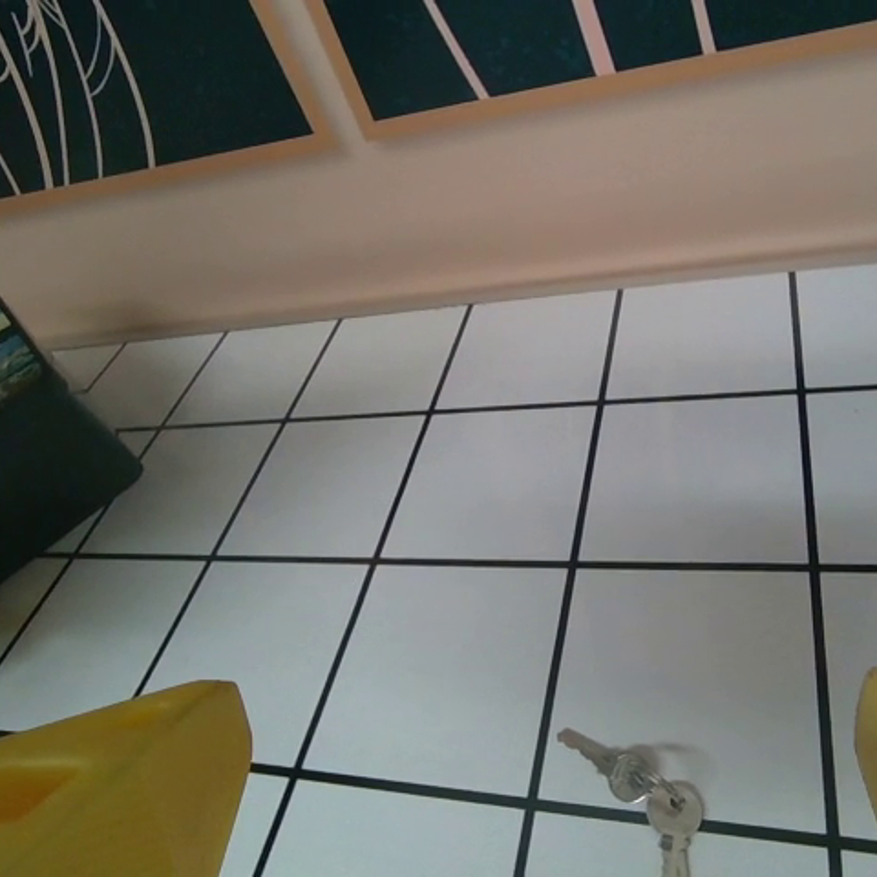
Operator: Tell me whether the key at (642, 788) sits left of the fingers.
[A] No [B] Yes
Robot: [A] No
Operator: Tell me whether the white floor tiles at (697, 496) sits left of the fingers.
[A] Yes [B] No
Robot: [B] No
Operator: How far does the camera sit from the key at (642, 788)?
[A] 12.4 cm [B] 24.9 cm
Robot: [B] 24.9 cm
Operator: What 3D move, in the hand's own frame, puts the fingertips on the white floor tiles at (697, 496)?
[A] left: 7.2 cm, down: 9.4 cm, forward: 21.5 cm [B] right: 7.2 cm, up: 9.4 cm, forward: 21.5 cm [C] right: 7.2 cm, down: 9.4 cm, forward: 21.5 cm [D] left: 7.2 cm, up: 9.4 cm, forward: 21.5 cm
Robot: [C] right: 7.2 cm, down: 9.4 cm, forward: 21.5 cm
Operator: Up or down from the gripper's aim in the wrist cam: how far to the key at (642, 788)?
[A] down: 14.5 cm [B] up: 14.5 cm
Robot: [A] down: 14.5 cm
